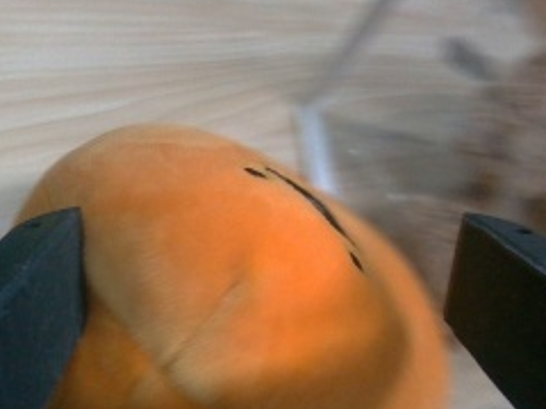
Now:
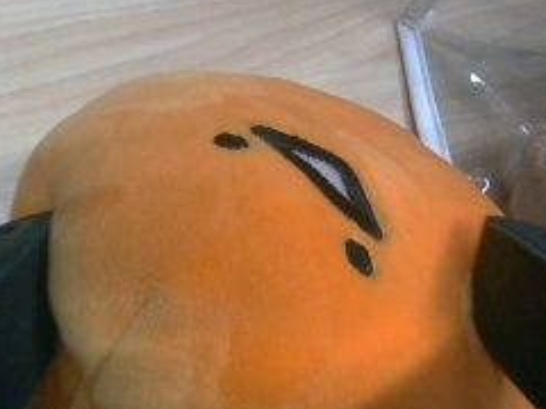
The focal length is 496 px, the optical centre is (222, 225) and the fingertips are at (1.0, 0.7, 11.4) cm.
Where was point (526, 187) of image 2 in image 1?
[399, 242]
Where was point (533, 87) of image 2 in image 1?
[401, 164]
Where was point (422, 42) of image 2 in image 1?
[317, 121]
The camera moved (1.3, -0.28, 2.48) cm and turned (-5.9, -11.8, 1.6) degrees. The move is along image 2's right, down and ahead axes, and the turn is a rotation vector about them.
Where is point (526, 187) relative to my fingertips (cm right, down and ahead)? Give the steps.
In image 1: (399, 242)
Lens distortion: small
With the camera's turn undone = (399, 242) rotated by (5.9, 11.8, -1.6) degrees = (526, 183)
Parallax in y = 183 − 187 = -4 px, too small to triangulate
Estimated depth ≈ 19.1 cm
Right of the camera = (x − centre x) × depth ÷ focal length = (526 − 222) × 19.1 ÷ 496 = 11.7 cm
Down from the camera = (y − centre y) × depth ÷ focal length = (187 − 225) × 19.1 ÷ 496 = -1.5 cm
Offset = (right, down, depth) − fingertips = (11.7, -1.5, 19.1) − (1.0, 0.7, 11.4) = (10.7, -2.2, 7.7) cm
Between the fingers? no
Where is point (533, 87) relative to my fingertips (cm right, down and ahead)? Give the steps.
In image 1: (401, 164)
Lens distortion: small
With the camera's turn undone = (401, 164) rotated by (5.9, 11.8, -1.6) degrees = (530, 95)
Parallax in y = 95 − 87 = 8 px, too small to triangulate
Estimated depth ≈ 25.2 cm
Right of the camera ≈ 16.0 cm
Down from the camera ≈ -7.1 cm
Offset = (right, down, depth) − fingertips = (16.0, -7.1, 25.2) − (1.0, 0.7, 11.4) = (15.0, -7.8, 13.8) cm
Between the fingers? no
